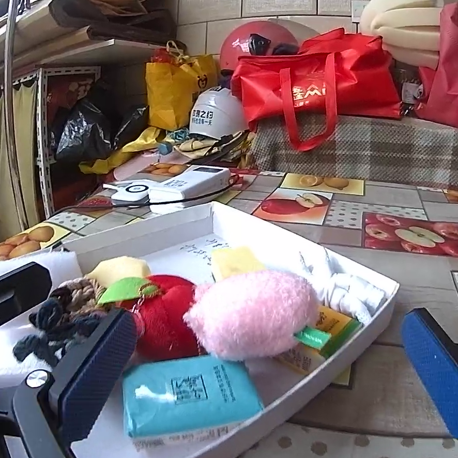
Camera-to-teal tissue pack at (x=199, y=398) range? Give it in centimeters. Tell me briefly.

I'd say 14.5 centimetres.

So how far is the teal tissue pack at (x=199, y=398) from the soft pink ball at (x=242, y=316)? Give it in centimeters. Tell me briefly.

Close to 5.1 centimetres.

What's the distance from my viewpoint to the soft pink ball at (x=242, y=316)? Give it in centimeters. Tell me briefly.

Approximately 16.0 centimetres.

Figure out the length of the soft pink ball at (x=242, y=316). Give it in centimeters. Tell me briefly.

close to 7.3 centimetres

